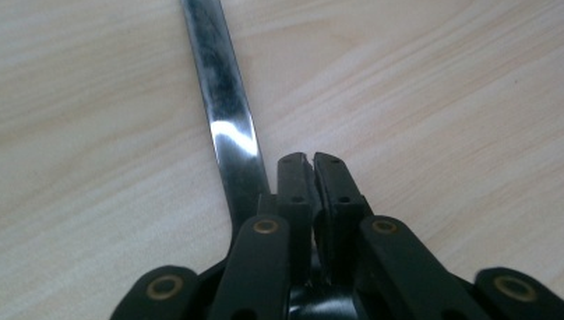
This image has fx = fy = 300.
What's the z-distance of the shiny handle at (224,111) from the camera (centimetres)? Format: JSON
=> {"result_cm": 11.2}
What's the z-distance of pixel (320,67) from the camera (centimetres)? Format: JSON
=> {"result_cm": 14.6}
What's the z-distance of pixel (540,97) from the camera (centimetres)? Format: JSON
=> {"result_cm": 15.4}
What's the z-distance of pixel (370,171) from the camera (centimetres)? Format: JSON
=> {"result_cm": 13.2}
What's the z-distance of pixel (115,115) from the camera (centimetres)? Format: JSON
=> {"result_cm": 12.8}
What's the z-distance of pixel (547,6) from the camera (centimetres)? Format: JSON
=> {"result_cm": 17.5}
